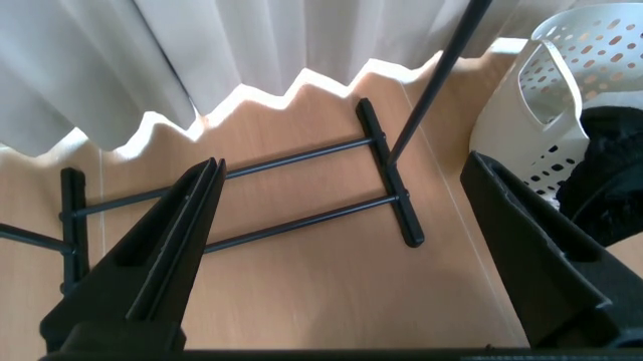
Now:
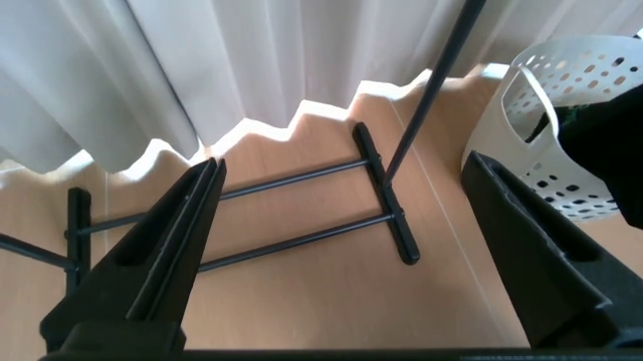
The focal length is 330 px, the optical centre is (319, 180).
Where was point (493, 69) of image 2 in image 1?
[511, 44]
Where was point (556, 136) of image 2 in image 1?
[578, 117]
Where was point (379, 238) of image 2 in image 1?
[382, 220]
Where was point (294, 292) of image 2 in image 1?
[296, 275]
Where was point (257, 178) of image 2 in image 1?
[257, 158]
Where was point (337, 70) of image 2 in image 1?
[340, 42]
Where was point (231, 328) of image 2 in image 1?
[232, 311]
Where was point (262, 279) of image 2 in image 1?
[263, 262]
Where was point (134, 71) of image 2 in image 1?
[121, 44]
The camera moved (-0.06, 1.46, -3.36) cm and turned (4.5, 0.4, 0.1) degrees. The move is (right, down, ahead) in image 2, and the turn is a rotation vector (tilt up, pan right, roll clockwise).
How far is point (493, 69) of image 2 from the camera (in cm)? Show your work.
Same point in image 1: (511, 44)
Lens distortion: small
With the camera's turn undone = (511, 44) rotated by (-4.5, -0.4, -0.1) degrees = (502, 74)
Parallax in x = 502 − 493 = 9 px, too small to triangulate
Estimated depth ≈ 104.5 cm
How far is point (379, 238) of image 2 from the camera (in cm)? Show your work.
Same point in image 1: (382, 220)
Lens distortion: small
With the camera's turn undone = (382, 220) rotated by (-4.5, -0.4, -0.1) degrees = (380, 246)
Parallax in y = 246 − 238 = 8 px, too small to triangulate
Estimated depth ≈ 82.0 cm
